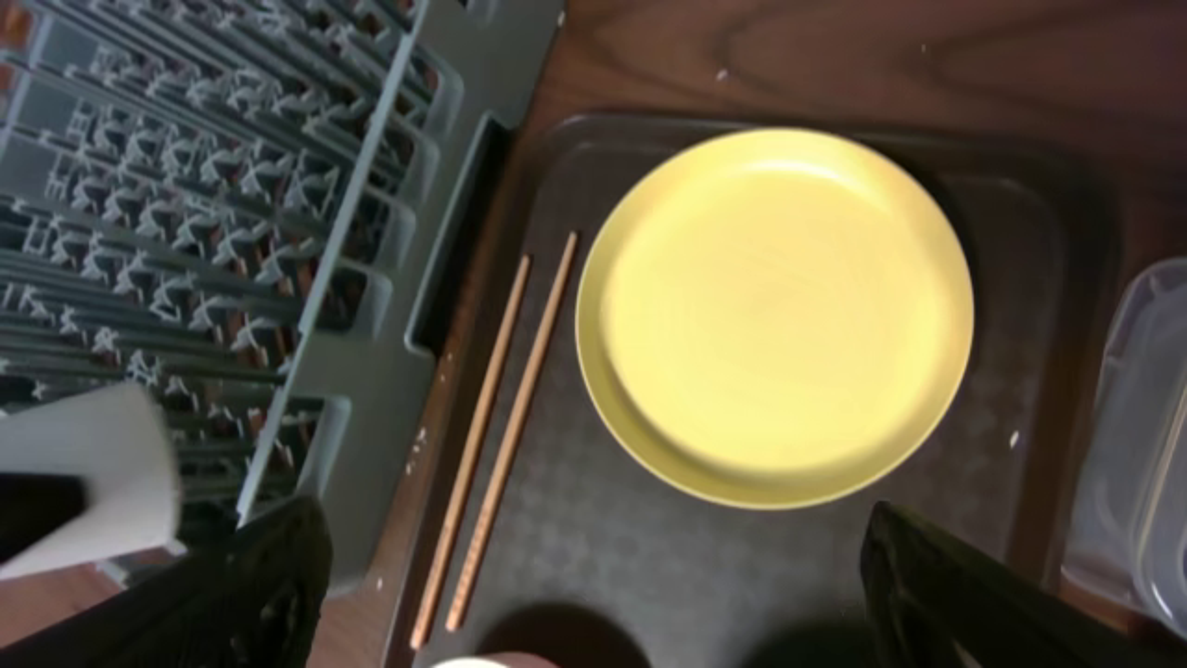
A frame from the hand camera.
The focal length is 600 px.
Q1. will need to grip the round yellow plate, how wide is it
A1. Somewhere near 19 cm.

